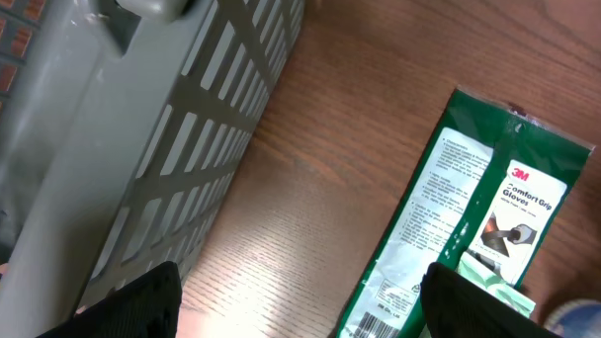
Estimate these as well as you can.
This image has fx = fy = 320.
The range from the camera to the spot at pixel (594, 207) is 311 millimetres.
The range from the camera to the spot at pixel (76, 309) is 84 millimetres.
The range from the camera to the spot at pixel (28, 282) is 80 millimetres.
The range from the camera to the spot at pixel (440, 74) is 319 millimetres.
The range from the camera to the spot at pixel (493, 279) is 298 millimetres.
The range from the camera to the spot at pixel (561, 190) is 304 millimetres.
